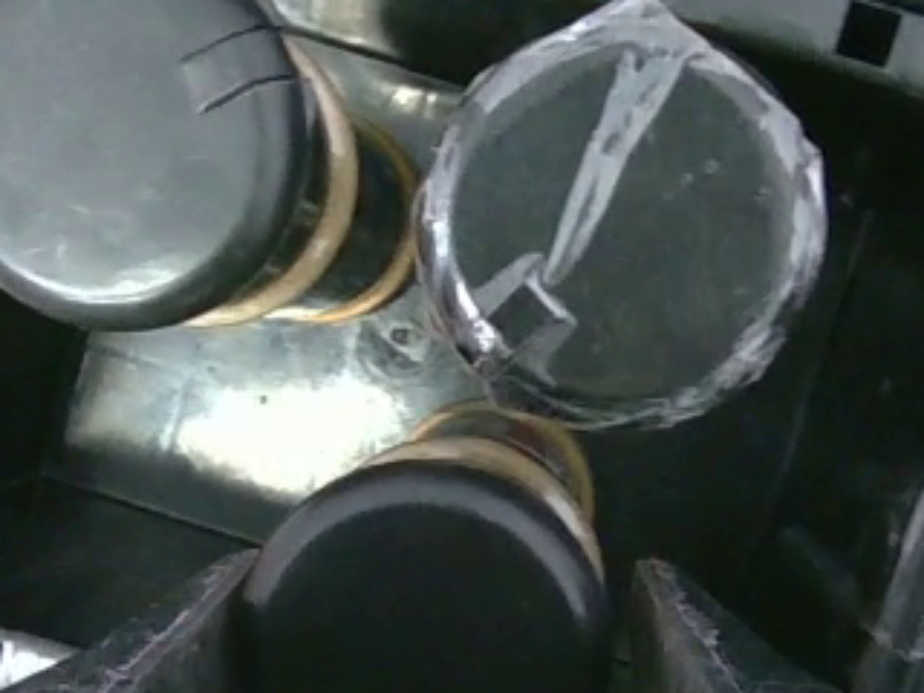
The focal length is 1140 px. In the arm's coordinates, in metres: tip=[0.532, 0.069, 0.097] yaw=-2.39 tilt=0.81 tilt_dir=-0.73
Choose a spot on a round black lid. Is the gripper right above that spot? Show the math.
Round black lid: pixel (119, 128)
Going straight down, the gripper lands at: (443, 587)
Gap right in the image: about -0.029 m
Gap up in the image: about 0.054 m
Image right, in the arm's axes = (cos(yaw), sin(yaw)) = (cos(-2.39), sin(-2.39)) = (-0.731, -0.683)
Image up, in the arm's axes = (-sin(yaw), cos(yaw)) = (0.683, -0.731)
Move = gap right * image right + gap up * image up = -0.029 * (-0.731, -0.683) + 0.054 * (0.683, -0.731) = (0.058, -0.020) m
Target = tip + move = (0.532, 0.069) + (0.058, -0.020) = (0.590, 0.049) m
Length of the move = sqrt(0.058^2 + (-0.020)^2) = 0.061 m
Lined up (within 0.02 m)? 0.061 >= 0.02, so no
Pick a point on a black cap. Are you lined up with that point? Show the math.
Black cap: pixel (625, 215)
Going straight down, the gripper lands at: (443, 587)
Gap right in the image: about 0.023 m
Gap up in the image: about 0.045 m
Image right, in the arm's axes = (cos(yaw), sin(yaw)) = (cos(-2.39), sin(-2.39)) = (-0.731, -0.683)
Image up, in the arm's axes = (-sin(yaw), cos(yaw)) = (0.683, -0.731)
Move = gap right * image right + gap up * image up = 0.023 * (-0.731, -0.683) + 0.045 * (0.683, -0.731) = (0.014, -0.049) m
Target = tip + move = (0.532, 0.069) + (0.014, -0.049) = (0.546, 0.020) m
Length of the move = sqrt(0.014^2 + (-0.049)^2) = 0.051 m
Lined up (within 0.02 m)? 0.051 >= 0.02, so no
